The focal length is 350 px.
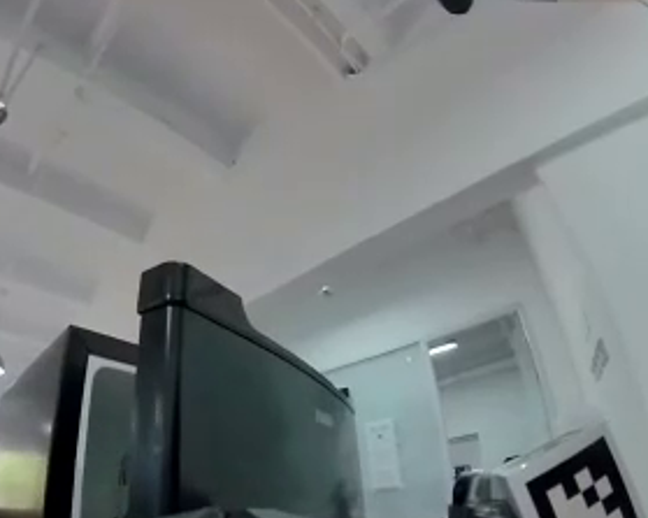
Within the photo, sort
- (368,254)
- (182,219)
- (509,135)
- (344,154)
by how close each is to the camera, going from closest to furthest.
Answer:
(509,135) → (368,254) → (344,154) → (182,219)

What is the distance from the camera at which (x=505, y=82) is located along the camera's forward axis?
168.7 centimetres

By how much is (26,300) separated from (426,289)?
4.764m

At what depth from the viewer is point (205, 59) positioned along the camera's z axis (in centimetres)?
224.2

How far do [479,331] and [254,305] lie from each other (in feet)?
7.660

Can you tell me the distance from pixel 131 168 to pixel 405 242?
7.805ft

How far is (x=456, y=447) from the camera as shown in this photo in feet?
11.395

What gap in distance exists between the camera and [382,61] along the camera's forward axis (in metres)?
2.298

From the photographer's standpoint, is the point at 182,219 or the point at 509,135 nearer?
the point at 509,135

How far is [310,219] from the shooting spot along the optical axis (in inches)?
83.64

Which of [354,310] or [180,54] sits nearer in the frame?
[180,54]

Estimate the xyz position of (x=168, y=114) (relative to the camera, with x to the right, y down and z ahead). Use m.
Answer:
(-1.092, -1.125, 2.450)

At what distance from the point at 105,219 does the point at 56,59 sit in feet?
5.667

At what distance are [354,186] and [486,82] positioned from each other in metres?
0.864

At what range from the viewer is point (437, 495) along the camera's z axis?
272.7 cm

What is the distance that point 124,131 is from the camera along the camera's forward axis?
250.8 cm

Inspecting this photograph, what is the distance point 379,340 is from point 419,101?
2424 millimetres

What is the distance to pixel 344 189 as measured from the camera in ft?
6.724

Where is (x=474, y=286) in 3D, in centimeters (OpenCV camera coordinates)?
(145.3, 22.7, 342.9)

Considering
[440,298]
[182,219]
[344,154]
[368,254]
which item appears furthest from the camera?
[440,298]

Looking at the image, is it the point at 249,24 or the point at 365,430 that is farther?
the point at 365,430

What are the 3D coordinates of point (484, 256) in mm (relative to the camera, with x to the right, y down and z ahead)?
(1555, -60, 3488)

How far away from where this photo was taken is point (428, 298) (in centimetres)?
362.4
